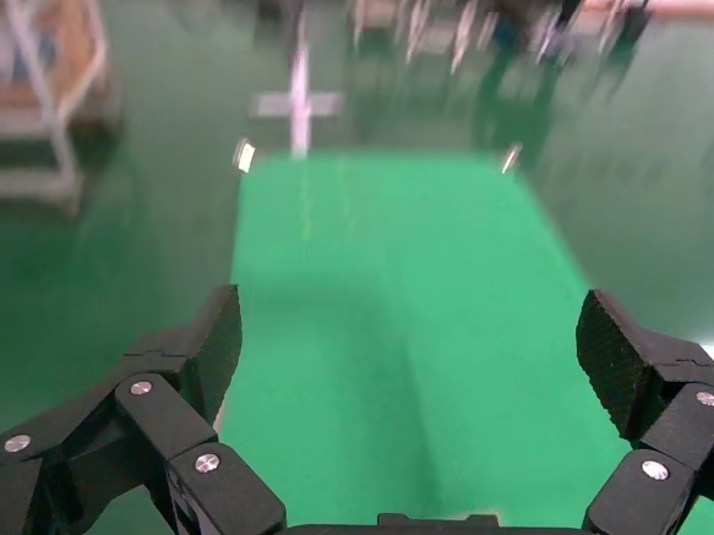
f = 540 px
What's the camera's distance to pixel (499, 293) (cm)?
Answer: 82.8
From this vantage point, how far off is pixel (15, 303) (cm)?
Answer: 168.1
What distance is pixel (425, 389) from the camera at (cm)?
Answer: 69.3
